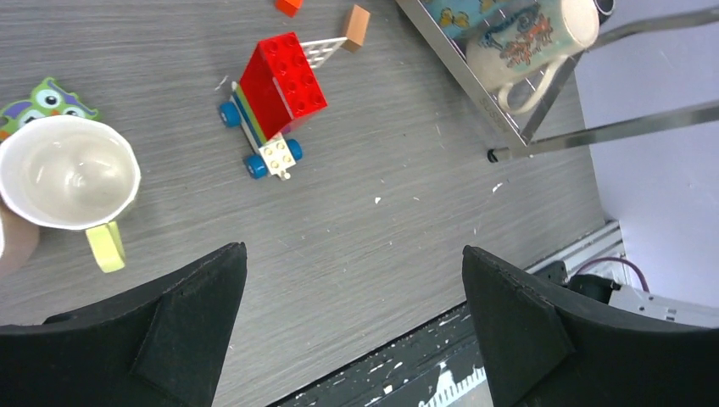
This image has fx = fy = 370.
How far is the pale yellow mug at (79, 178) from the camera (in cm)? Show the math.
Physical span ≈ 8.0 cm
Endpoints: (48, 226), (112, 129)
Apparent span = sqrt((112 - 48)^2 + (226 - 129)^2) = 116 px
Depth = focal length * physical span / apparent span = 370 * 8.0 / 116 = 25.5 cm
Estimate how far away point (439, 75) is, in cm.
56.6
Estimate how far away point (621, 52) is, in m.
0.671
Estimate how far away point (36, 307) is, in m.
0.333
